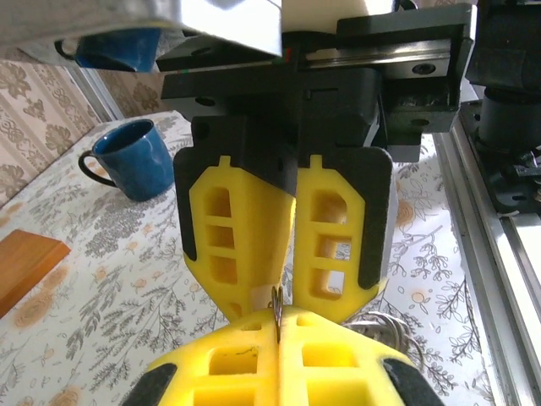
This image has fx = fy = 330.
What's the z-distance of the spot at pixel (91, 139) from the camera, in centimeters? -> ~71.4 centimeters.
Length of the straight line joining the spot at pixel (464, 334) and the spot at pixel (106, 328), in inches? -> ~12.1 inches.
